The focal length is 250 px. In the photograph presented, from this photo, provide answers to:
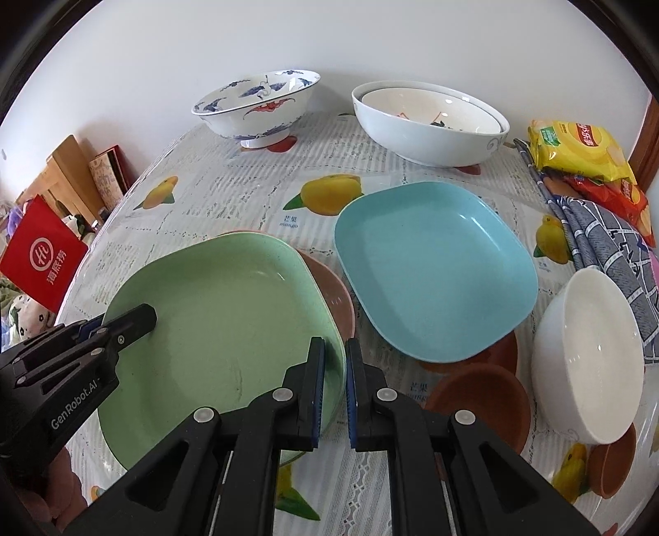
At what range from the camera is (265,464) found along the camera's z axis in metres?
0.048

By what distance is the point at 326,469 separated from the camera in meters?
0.122

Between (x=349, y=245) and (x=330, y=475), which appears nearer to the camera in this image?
(x=330, y=475)

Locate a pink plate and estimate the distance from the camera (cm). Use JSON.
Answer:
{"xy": [335, 297], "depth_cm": 15.0}

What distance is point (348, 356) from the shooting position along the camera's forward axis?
0.102m

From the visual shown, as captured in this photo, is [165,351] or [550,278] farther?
[550,278]

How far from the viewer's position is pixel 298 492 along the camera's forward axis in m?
0.114

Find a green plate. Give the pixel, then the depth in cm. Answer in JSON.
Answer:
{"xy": [218, 330], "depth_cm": 14.8}

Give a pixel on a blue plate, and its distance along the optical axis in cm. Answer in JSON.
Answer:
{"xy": [437, 268], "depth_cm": 18.5}

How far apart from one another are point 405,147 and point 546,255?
7.23 inches

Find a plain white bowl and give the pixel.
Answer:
[589,363]

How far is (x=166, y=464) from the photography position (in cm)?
4.3

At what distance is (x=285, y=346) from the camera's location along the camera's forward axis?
0.464 ft

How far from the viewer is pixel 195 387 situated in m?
0.132

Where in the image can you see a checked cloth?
(606, 239)

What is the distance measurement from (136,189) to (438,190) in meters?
0.429

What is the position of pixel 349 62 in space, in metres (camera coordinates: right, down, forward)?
(0.022, -0.345, 0.290)

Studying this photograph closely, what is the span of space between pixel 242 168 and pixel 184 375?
24.9 centimetres

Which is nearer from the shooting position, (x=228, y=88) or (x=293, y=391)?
(x=293, y=391)

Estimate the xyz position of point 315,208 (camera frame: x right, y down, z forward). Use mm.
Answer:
(-18, -67, 226)

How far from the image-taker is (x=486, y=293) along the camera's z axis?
0.169 meters

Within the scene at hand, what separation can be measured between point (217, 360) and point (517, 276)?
8.71 inches
